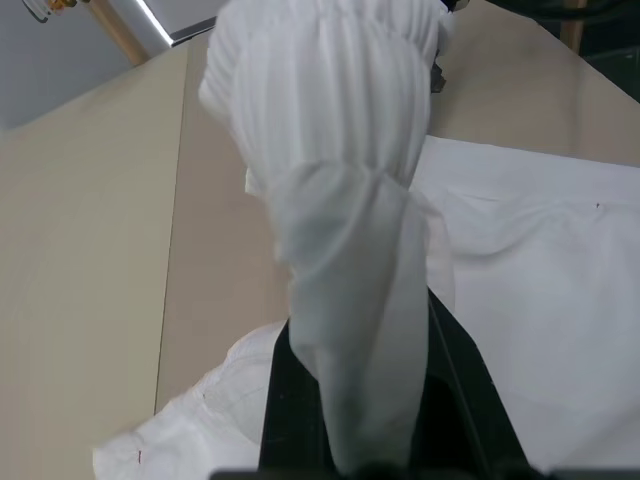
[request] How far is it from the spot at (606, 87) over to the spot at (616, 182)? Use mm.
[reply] Approximately 91 mm
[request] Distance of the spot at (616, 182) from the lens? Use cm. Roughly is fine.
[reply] Approximately 22 cm
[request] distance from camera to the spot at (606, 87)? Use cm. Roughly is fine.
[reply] Approximately 27 cm
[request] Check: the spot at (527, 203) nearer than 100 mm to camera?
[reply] No
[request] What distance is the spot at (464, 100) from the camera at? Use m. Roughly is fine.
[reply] Approximately 0.31 m
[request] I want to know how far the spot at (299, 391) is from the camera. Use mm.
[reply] Approximately 64 mm
